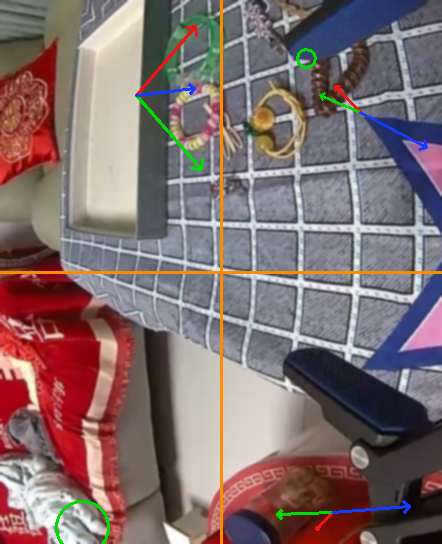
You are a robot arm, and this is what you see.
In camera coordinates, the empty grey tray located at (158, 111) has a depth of 0.31 m.
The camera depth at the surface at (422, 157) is 0.16 m.
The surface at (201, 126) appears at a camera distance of 0.29 m.
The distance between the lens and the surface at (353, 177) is 0.19 m.
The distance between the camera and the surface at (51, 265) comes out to 0.90 m.
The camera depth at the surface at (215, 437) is 1.20 m.
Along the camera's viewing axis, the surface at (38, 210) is 0.86 m out.
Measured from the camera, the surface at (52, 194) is 0.79 m away.
